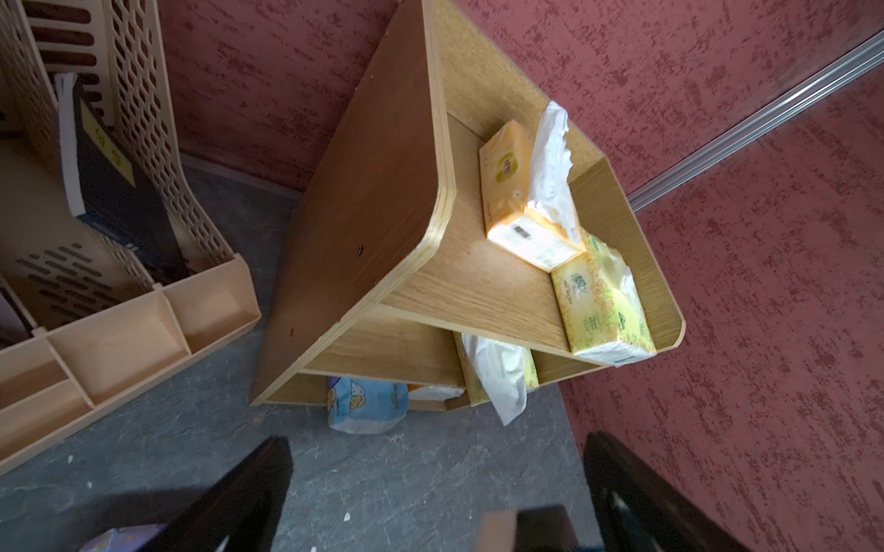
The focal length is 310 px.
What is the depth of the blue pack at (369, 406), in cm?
43.1
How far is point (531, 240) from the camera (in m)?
0.295
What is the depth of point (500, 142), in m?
0.330
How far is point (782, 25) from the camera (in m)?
0.478
